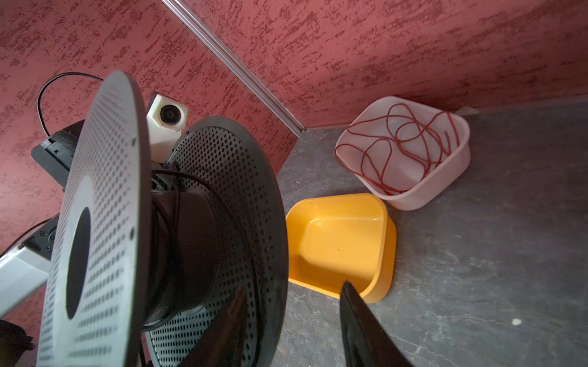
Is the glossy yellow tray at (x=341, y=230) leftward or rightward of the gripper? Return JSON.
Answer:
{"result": "right"}
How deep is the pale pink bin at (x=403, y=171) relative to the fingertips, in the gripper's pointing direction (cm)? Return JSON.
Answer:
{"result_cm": 30.2}
